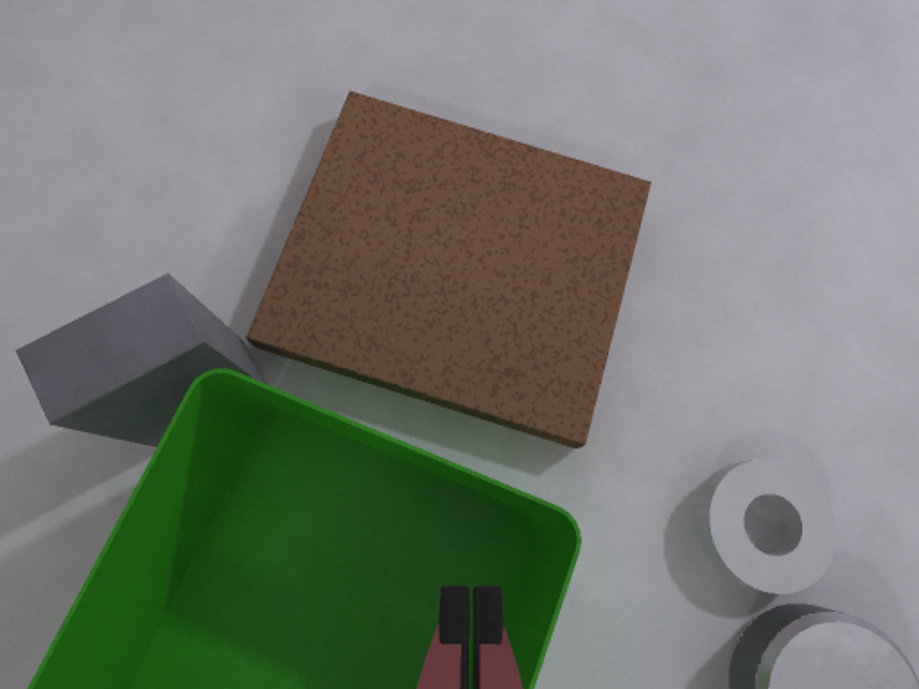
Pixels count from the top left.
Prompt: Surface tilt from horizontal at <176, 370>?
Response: Around 90°

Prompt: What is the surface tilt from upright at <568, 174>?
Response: Around 90°

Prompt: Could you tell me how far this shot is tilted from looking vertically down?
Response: Around 15°

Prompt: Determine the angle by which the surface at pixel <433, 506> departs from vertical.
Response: Around 90°

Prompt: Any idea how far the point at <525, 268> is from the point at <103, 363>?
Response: Around 22 centimetres

